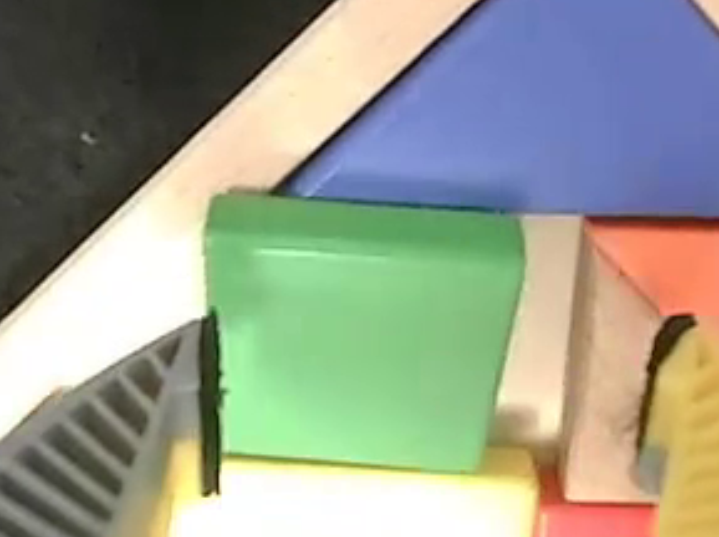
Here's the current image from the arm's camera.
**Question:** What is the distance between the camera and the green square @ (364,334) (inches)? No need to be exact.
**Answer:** roughly 5 in

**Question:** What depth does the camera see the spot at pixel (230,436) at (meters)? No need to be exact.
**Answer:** roughly 0.14 m

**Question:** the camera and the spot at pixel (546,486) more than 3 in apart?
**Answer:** yes

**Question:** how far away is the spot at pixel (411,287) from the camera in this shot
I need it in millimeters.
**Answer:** roughly 129 mm

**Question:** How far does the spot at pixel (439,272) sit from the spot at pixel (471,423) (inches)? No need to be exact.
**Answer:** roughly 1 in

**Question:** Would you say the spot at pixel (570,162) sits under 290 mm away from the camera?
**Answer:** yes

